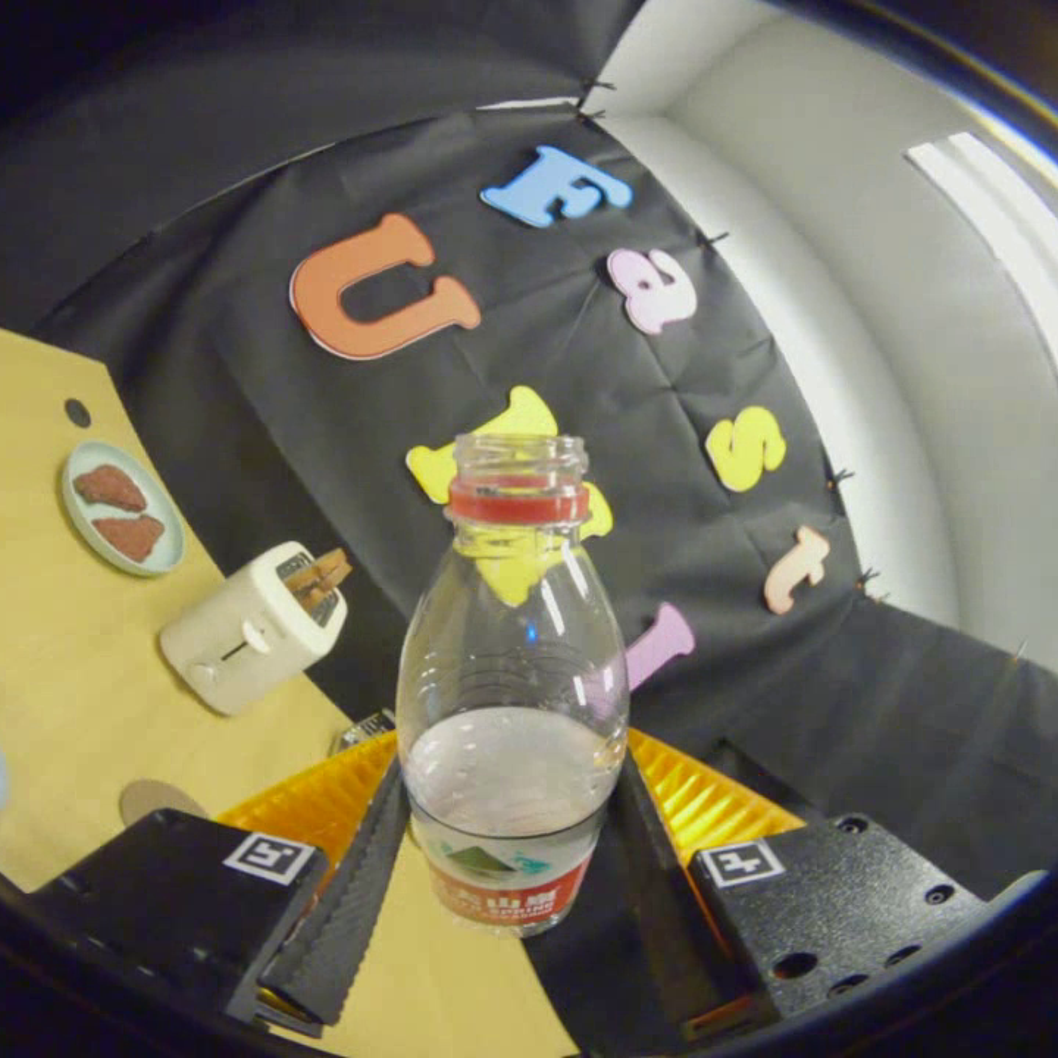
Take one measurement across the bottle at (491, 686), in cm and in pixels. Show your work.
True size ≈ 5.3 cm
Opposite edges: (398, 686), (625, 686)
Size in the image = 625 − 398 = 227 px
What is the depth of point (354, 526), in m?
0.771
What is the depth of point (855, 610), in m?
1.240
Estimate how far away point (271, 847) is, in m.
0.064
